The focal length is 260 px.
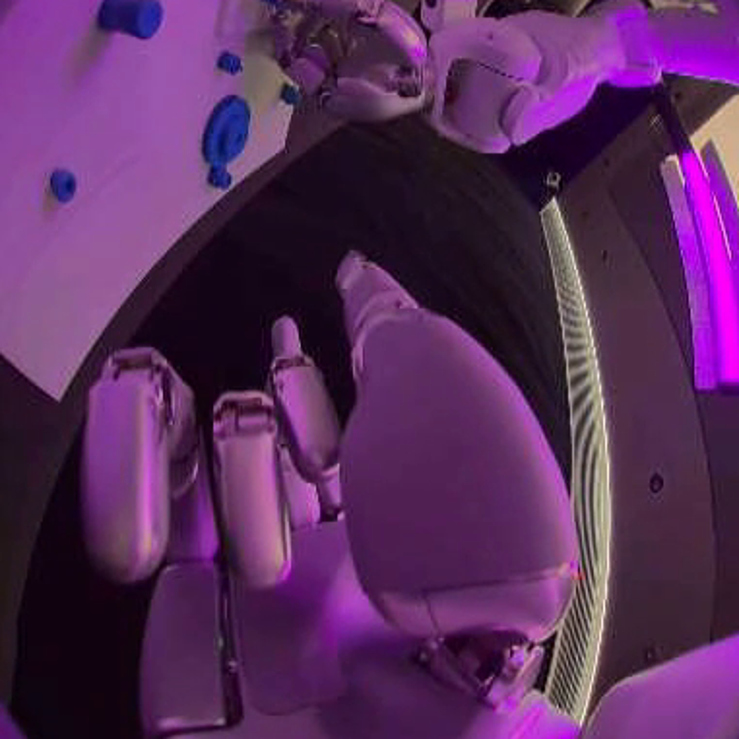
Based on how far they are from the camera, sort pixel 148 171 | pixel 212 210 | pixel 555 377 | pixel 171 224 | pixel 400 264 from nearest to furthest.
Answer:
pixel 148 171 → pixel 171 224 → pixel 212 210 → pixel 400 264 → pixel 555 377

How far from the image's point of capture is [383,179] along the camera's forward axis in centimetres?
101.0

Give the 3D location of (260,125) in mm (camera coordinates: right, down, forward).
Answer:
(-132, -241, 250)

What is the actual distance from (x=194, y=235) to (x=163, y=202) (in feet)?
0.298

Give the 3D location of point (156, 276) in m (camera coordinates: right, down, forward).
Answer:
(-0.238, -0.083, 0.226)

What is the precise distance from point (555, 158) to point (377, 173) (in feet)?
7.432

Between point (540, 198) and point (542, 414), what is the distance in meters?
2.099

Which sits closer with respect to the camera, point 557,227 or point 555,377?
point 555,377

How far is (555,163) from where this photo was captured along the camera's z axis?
1.917 meters

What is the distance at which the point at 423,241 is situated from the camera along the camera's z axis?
3.330ft

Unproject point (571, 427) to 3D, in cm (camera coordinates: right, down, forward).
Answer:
(115.7, 26.9, 123.0)

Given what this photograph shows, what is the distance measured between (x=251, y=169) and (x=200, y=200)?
99 millimetres

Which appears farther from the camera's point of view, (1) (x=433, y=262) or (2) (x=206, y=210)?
(1) (x=433, y=262)

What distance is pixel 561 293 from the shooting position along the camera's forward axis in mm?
1632

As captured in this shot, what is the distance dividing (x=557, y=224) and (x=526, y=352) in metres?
1.560

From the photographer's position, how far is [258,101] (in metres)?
0.216

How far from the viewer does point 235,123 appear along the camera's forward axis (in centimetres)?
18.8

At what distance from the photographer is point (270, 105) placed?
240 millimetres

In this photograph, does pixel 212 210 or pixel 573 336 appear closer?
pixel 212 210

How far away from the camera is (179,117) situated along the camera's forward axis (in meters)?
0.135

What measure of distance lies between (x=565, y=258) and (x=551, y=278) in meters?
0.193

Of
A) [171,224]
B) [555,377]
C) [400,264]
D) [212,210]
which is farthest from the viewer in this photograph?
[555,377]

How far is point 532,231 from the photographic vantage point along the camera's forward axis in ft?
6.060
